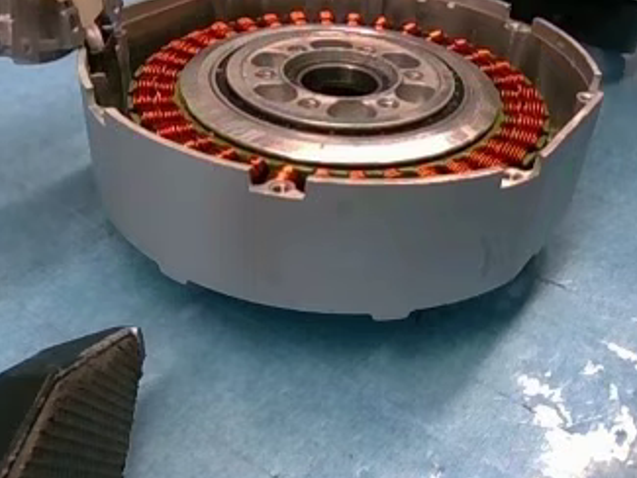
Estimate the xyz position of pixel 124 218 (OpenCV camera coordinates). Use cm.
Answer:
(-3.2, -0.3, 12.7)

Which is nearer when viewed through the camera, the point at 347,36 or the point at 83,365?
the point at 83,365

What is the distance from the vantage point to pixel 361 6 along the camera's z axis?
0.18 metres

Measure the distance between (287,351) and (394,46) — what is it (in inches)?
2.78

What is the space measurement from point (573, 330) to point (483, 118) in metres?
0.04

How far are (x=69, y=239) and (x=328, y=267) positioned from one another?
0.199 feet

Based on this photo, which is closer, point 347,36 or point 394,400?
point 394,400

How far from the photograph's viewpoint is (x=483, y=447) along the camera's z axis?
0.383 feet

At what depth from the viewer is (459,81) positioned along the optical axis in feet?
0.50

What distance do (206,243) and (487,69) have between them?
0.07m

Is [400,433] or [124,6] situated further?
[124,6]

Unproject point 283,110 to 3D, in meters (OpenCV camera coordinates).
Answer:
(-0.006, -0.022, 0.133)

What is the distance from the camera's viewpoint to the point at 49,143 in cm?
17.6

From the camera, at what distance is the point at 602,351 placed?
136 mm

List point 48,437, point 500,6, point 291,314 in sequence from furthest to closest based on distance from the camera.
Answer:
1. point 500,6
2. point 291,314
3. point 48,437

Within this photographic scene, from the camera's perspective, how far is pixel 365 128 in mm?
130

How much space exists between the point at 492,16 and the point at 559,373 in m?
0.08

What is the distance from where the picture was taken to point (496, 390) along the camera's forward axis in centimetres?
12.6

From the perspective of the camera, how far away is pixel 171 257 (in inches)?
4.79

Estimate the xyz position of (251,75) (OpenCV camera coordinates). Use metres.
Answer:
(-0.012, -0.030, 0.144)

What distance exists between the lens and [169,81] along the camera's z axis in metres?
0.15

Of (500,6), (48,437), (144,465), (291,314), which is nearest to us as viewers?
(48,437)

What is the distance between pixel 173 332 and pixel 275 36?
0.07 m
